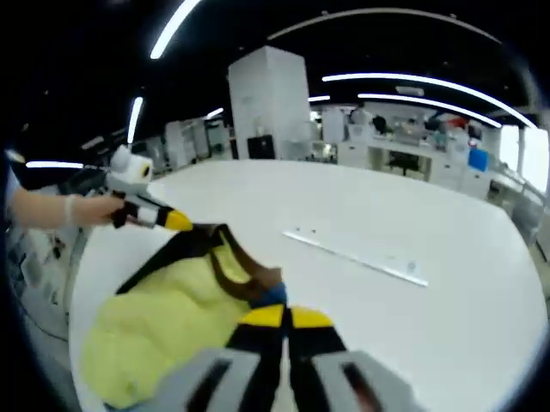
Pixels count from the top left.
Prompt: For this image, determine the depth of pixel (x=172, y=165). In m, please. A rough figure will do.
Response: 4.8 m

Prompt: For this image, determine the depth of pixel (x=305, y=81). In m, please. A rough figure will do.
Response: 2.5 m

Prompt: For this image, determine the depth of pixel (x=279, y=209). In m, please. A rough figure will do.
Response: 0.5 m

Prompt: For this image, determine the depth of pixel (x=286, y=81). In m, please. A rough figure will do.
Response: 2.2 m

